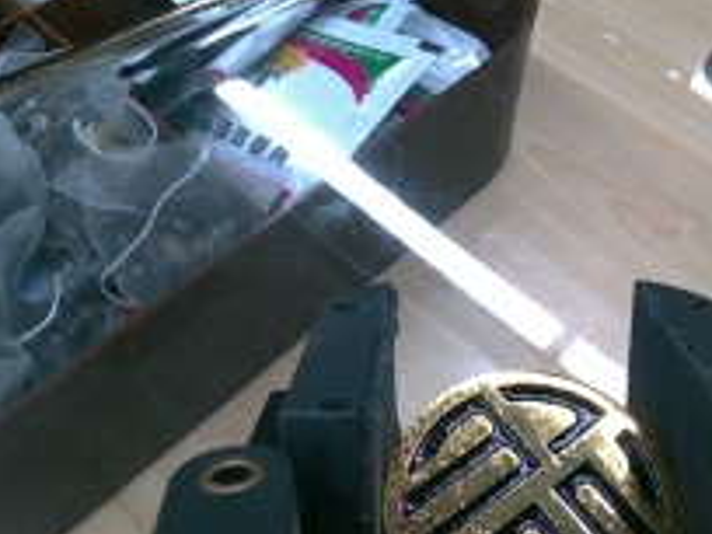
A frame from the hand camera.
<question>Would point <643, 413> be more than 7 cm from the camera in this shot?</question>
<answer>Yes.</answer>
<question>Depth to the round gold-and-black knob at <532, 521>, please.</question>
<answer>8.0 cm.</answer>
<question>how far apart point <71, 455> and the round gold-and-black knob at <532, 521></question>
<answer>14.2 cm.</answer>
